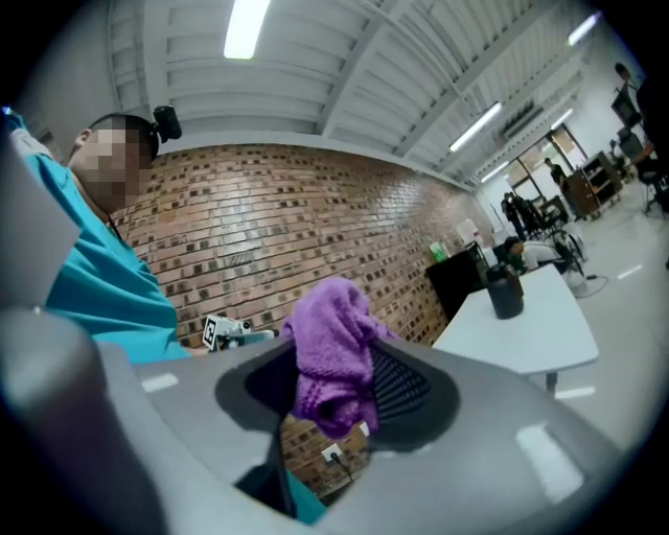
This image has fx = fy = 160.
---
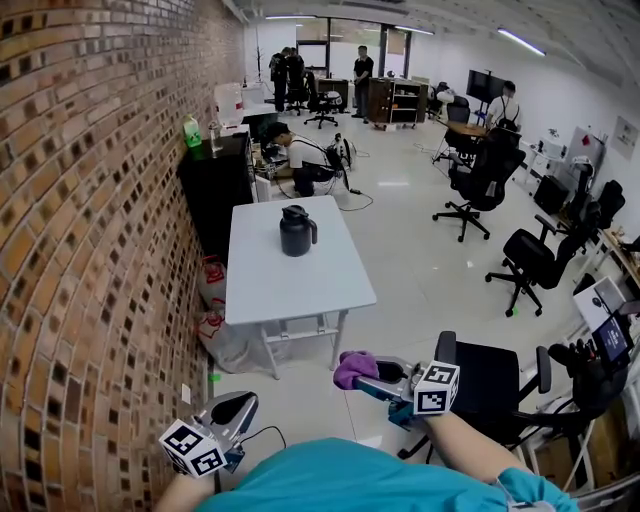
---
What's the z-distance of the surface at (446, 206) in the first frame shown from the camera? About 225.0 cm from the camera.
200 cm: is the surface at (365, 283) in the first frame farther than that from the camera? No.
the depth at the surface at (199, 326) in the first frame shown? Close to 51.9 cm.
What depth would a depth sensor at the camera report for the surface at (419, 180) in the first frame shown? Somewhere near 212.2 cm.
